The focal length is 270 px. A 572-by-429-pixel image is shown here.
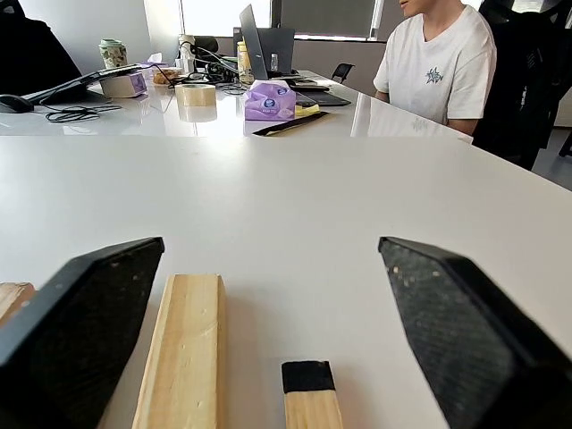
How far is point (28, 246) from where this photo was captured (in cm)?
22.1

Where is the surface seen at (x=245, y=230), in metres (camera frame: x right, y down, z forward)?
(-0.033, 0.001, 0.249)

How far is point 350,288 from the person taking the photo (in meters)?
0.192

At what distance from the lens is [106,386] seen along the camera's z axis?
65 mm

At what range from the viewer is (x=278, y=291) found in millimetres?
187

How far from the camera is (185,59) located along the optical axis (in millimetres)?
1149

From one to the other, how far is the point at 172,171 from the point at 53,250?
171 mm

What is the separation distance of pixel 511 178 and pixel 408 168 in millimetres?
133

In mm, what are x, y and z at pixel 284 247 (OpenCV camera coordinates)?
(2, 15, 229)

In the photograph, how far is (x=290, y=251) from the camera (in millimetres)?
224

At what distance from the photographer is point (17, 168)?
35.2 cm

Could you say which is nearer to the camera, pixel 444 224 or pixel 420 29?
pixel 444 224

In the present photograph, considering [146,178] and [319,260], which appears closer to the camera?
[319,260]

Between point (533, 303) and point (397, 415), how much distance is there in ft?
0.447

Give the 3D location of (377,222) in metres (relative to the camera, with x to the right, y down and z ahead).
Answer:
(0.094, -0.007, 0.265)

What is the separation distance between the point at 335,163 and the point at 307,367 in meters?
0.319

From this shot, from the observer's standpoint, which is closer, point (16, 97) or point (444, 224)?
point (444, 224)

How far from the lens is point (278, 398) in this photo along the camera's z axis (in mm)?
130

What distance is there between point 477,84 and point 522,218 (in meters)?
0.728

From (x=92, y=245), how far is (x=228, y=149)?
261 mm

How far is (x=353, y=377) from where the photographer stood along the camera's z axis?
0.138 metres

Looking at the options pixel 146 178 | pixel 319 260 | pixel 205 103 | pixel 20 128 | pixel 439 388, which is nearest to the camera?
pixel 439 388

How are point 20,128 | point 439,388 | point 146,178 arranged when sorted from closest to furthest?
point 439,388, point 146,178, point 20,128
